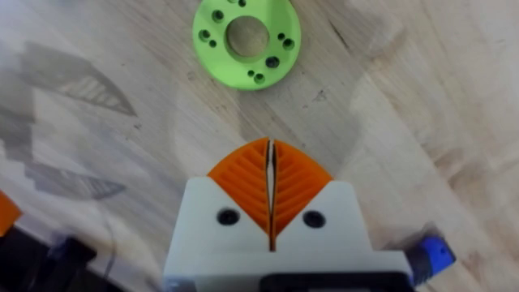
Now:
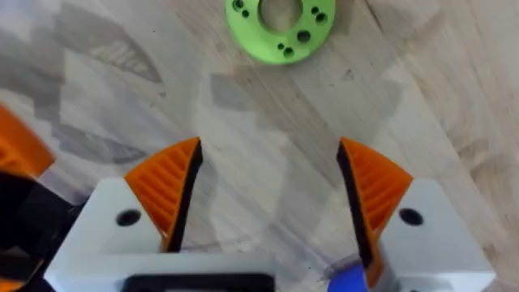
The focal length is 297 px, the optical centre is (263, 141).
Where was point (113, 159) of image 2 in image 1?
[92, 195]
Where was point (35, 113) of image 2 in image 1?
[6, 155]
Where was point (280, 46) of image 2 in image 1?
[250, 73]
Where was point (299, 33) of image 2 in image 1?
[268, 59]
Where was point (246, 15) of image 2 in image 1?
[213, 44]
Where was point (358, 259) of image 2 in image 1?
hidden
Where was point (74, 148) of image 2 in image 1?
[49, 185]
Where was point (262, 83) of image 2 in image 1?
[236, 108]
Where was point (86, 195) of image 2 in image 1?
[65, 233]
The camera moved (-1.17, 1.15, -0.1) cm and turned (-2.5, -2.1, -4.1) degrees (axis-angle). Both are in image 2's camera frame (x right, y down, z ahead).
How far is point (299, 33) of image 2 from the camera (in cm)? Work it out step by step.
In image 1: (268, 59)
Lens distortion: small
Without the rotation = (268, 59) rotated by (2.5, 2.1, 4.1) degrees = (285, 46)
Parallax in x = 285 - 299 = -14 px
Pixels from centre = 285 - 263 = 22 px
Depth = (focal length × move right - pixels from centre × move ahead) / parallax = (297 × (-1.17) - 22 × (-0.1)) / (-14) = (-347.49 - (-2.2)) / (-14) = -345.29 / (-14) = 24.7 cm
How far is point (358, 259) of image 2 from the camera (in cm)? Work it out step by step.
In image 1: hidden, so can't triangulate
Estimated depth ≈ 43.8 cm
